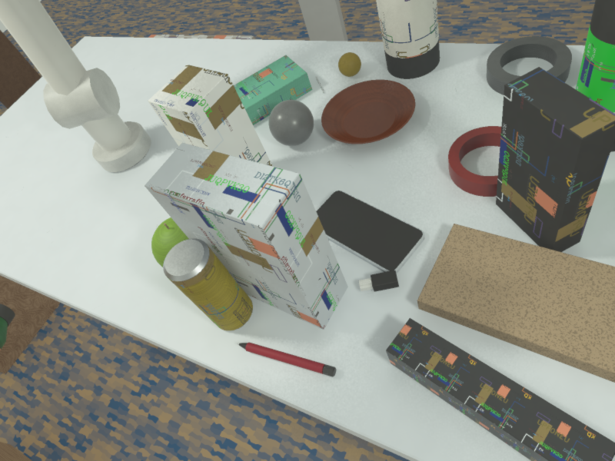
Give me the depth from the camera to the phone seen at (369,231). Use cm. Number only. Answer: 58.8
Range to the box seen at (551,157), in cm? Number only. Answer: 41.8
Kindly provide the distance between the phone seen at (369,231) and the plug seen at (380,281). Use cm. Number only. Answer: 7.9
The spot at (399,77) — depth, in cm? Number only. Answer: 76.1
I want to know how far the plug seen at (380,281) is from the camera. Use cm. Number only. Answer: 53.5
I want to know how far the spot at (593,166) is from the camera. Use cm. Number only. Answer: 40.5
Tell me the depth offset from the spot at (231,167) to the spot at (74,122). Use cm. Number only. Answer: 32.1
